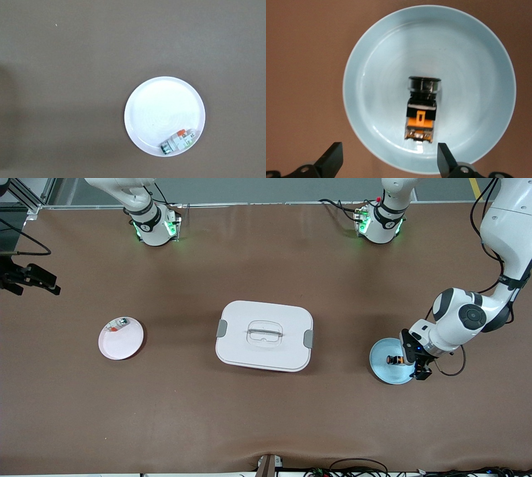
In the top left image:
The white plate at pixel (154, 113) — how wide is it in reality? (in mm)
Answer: 185mm.
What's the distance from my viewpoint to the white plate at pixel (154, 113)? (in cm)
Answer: 60cm.
